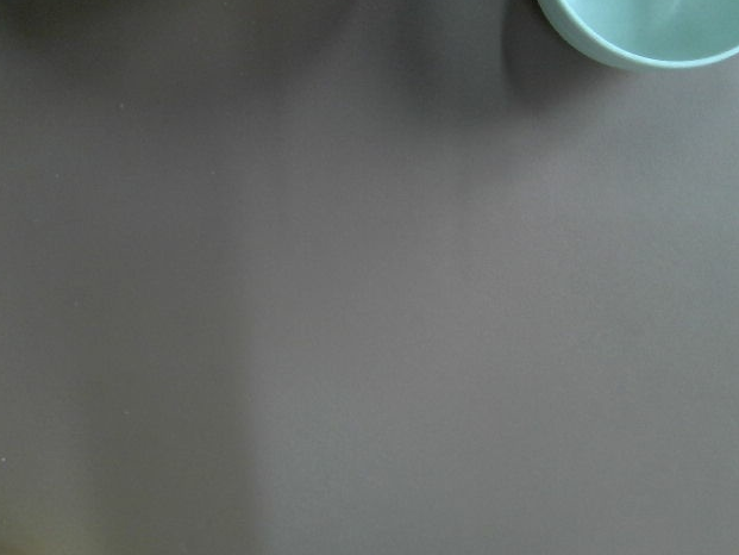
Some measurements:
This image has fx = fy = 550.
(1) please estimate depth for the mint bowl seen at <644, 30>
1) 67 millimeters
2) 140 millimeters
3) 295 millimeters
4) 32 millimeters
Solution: 3
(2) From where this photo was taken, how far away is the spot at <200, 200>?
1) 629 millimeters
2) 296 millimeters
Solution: 2
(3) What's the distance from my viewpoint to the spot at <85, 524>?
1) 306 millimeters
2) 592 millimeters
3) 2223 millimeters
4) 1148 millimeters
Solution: 1
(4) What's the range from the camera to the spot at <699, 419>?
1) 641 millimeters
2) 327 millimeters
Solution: 2
